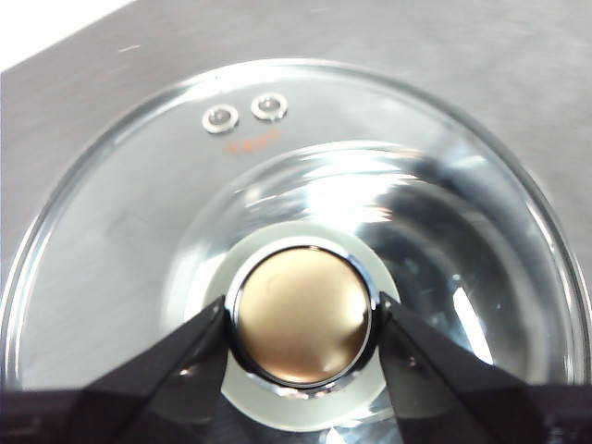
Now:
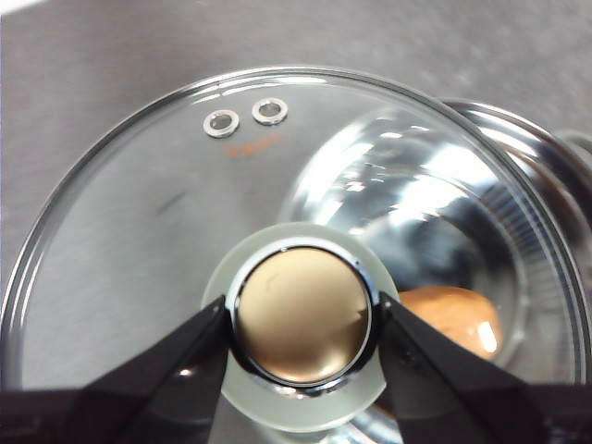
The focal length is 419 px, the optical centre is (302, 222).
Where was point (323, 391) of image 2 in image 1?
moved
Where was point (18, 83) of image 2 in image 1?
out of view
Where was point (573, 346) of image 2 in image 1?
hidden
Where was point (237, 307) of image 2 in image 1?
moved
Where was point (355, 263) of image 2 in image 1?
moved
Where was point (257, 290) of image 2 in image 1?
moved
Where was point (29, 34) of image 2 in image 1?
out of view
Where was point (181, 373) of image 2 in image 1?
on the gripper
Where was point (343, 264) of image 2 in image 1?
moved
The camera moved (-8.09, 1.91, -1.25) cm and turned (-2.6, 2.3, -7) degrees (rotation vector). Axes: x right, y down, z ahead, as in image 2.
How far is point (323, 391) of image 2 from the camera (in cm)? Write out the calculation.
Same point in image 1: it moved, so can't triangulate
Depth ≈ 10.9 cm
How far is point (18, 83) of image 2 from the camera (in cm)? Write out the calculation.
Same point in image 1: out of view, so can't triangulate
Depth ≈ 42.8 cm
